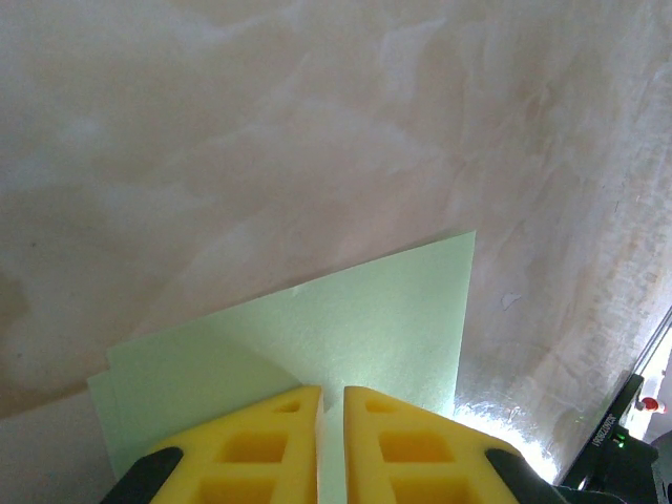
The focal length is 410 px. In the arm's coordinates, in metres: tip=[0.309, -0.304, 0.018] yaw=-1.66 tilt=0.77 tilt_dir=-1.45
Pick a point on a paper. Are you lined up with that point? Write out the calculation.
Paper: at (378, 315)
Going straight down, the gripper lands at: (323, 400)
Gap right in the picture: about 0.018 m
Gap up in the picture: about 0.016 m
Picture right, in the arm's axes = (cos(yaw), sin(yaw)) = (cos(-1.66), sin(-1.66)) = (-0.089, -0.996)
Picture up, in the arm's axes = (-sin(yaw), cos(yaw)) = (0.996, -0.089)
Move = gap right * picture right + gap up * picture up = 0.018 * (-0.089, -0.996) + 0.016 * (0.996, -0.089) = (0.014, -0.019) m
Goal = tip + move = (0.309, -0.304) + (0.014, -0.019) = (0.323, -0.323) m
Distance to move = sqrt(0.014^2 + (-0.019)^2) = 0.024 m
Lined up (within 0.02 m)? 0.024 >= 0.02, so no
